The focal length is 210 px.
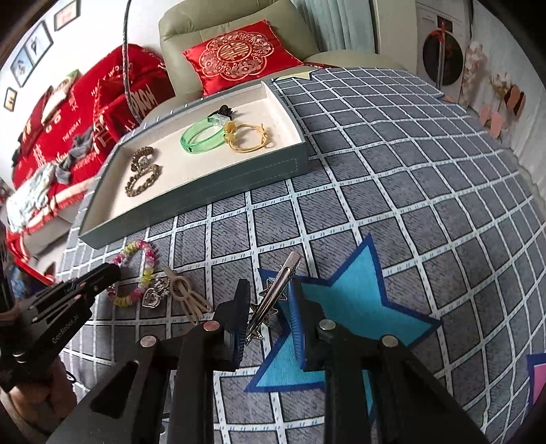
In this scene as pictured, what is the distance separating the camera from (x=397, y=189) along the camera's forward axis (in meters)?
0.157

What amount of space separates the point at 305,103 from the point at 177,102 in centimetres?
61.7

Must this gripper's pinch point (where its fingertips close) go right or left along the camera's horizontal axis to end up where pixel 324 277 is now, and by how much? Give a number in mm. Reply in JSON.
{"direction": "right", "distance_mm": 38}

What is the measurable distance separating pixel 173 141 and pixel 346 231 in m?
0.290

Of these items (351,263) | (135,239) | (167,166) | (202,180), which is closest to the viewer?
(351,263)

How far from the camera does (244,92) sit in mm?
283

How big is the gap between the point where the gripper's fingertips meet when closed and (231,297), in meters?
0.034

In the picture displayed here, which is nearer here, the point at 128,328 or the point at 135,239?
the point at 128,328

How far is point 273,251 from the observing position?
0.157 metres

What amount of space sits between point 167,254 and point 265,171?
0.387ft

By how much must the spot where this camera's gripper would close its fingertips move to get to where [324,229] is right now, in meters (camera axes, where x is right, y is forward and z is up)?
(0.042, 0.027, 0.040)

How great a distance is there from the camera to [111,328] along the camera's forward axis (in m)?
0.153

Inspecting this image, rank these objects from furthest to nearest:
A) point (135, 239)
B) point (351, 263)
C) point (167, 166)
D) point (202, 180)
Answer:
point (167, 166) → point (135, 239) → point (202, 180) → point (351, 263)

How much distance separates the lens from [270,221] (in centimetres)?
17.0

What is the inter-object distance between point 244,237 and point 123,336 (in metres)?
0.152

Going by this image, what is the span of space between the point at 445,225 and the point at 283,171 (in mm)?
153

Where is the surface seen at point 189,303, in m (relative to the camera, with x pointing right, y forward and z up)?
(-0.061, 0.149, -0.054)

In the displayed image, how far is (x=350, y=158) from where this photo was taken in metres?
0.188

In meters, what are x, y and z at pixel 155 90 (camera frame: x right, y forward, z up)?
(-0.667, 0.904, 0.848)

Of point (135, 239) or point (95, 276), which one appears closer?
point (95, 276)

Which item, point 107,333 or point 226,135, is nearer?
point 107,333

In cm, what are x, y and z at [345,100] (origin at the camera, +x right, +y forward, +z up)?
(11.5, 25.2, 19.6)

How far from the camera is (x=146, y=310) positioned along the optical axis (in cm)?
15.5

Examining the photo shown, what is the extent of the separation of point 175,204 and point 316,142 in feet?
0.525

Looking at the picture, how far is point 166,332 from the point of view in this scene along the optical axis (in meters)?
0.141

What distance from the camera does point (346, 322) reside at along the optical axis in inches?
4.67

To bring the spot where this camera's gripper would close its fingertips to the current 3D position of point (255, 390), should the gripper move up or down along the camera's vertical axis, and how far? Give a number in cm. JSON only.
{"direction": "down", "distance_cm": 6.5}
